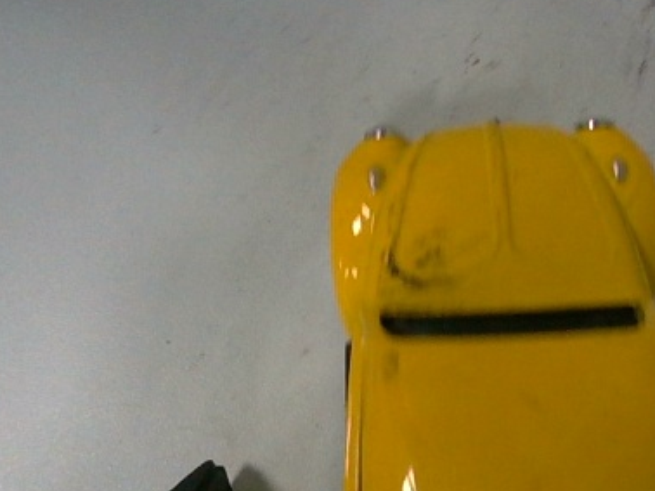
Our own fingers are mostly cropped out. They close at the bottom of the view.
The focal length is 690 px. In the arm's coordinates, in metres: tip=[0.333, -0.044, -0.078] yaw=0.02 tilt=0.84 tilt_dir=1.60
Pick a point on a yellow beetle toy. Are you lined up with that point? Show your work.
Yellow beetle toy: at (518, 465)
Spot straight below the gripper: (482, 470)
Offset right in the picture ~ 0.002 m
Offset up in the picture ~ -0.002 m
Picture right, in the arm's axes = (cos(yaw), sin(yaw)) = (cos(0.02), sin(0.02)) = (1.000, 0.020)
Picture up, in the arm's axes = (-sin(yaw), cos(yaw)) = (-0.020, 1.000)
Move = offset right * picture right + offset up * picture up = 0.002 * (1.000, 0.020) + (-0.002) * (-0.020, 1.000) = (0.002, -0.002) m
New position = tip + move = (0.333, -0.044) + (0.002, -0.002) = (0.335, -0.046) m
Length of the move = sqrt(0.002**2 + (-0.002)**2) = 0.003 m
Lined up (within 0.02 m)? 0.003 < 0.02, so yes
